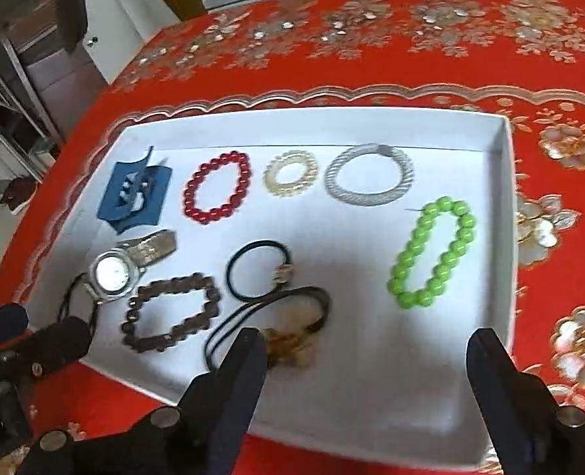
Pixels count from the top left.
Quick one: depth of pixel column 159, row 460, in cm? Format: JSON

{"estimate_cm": 7}

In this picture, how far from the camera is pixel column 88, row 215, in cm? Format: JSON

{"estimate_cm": 34}

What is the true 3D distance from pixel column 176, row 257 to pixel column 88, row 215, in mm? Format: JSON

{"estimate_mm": 117}

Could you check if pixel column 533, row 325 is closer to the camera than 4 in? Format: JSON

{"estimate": false}

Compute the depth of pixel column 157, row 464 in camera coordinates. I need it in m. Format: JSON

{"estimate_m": 0.07}

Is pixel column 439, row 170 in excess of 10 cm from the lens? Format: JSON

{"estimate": true}

